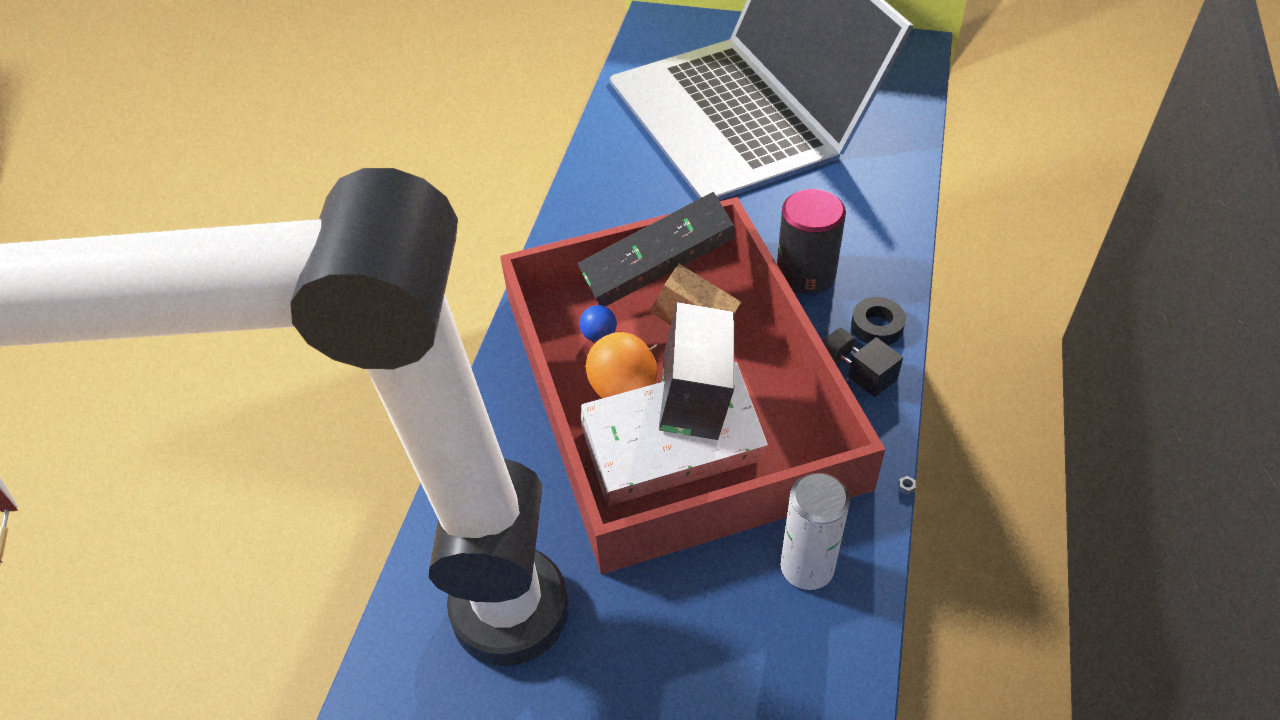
Input: I'd like to know the distance between the plug seen at (840, 345) and the spot at (658, 350). In inches, please.
Output: ~8.3 in
Input: Give an estimate of the distance between the box seen at (698, 371) and the block seen at (875, 367). In inches, please.
Output: ~9.4 in
Input: Along the viewing direction, how far away is the box seen at (698, 371)? In inches, please.
Output: ~40.0 in
Input: The block seen at (875, 367) and the spot at (390, 454): which of them is farther from the lens?
Output: The spot at (390, 454)
Input: depth from camera for the plug seen at (840, 345)
In inches, please.
Output: ~46.6 in
Input: Which is nearer to us in this shot, the spot at (761, 3) or the spot at (94, 278)?
Output: The spot at (94, 278)
